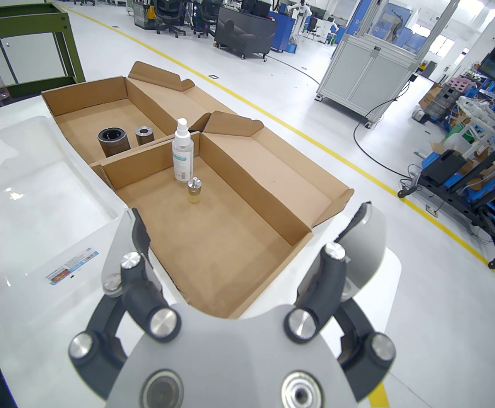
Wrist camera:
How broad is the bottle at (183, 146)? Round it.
4 cm
